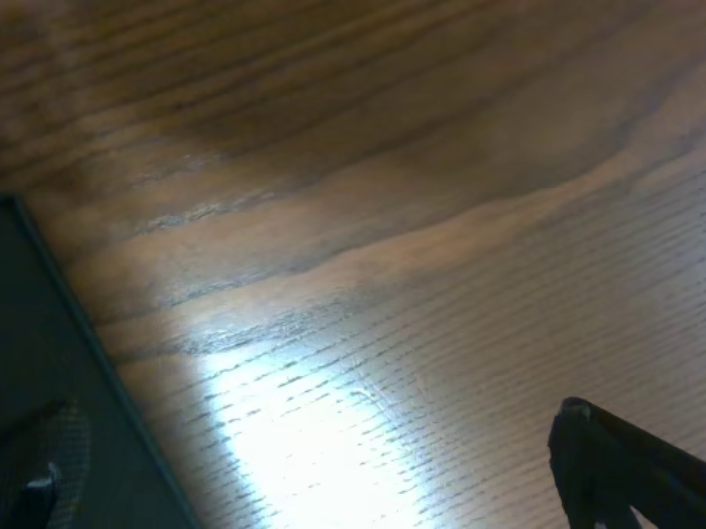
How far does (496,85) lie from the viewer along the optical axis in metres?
0.161

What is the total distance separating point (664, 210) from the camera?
0.601 feet

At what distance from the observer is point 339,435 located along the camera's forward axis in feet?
0.576

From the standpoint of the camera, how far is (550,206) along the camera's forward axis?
0.570ft

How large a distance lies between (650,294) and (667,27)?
9.5cm

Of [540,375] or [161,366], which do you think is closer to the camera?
[161,366]

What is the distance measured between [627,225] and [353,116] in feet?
0.357

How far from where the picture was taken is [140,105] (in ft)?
0.457

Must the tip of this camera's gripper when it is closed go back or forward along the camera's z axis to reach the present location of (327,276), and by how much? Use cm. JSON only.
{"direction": "forward", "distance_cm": 6.8}

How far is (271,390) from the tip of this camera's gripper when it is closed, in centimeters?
7.6

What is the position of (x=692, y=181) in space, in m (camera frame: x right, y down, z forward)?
(0.123, -0.030, 0.183)

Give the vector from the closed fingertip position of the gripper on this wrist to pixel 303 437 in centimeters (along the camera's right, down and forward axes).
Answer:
(-1.1, 2.9, 7.8)

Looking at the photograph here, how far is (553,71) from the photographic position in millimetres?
164

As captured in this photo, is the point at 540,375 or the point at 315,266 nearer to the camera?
the point at 315,266

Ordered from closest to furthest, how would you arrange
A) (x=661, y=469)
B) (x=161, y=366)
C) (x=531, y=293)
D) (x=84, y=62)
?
(x=661, y=469) → (x=84, y=62) → (x=161, y=366) → (x=531, y=293)

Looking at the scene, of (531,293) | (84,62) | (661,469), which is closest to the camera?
(661,469)

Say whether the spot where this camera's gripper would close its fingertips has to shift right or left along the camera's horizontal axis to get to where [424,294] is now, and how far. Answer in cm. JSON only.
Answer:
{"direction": "right", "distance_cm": 3.2}

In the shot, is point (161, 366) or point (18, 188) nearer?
point (18, 188)

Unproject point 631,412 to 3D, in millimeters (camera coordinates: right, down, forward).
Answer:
(111, 59, 199)

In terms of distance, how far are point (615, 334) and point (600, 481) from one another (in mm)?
125

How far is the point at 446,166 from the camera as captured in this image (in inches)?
6.42

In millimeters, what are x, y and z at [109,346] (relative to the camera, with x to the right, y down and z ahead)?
(-81, 27, 152)

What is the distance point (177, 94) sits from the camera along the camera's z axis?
0.463 feet

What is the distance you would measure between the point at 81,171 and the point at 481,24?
0.134m

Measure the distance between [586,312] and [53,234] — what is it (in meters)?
0.188

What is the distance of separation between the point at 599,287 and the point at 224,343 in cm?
13.9

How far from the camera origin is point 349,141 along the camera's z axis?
0.507 feet
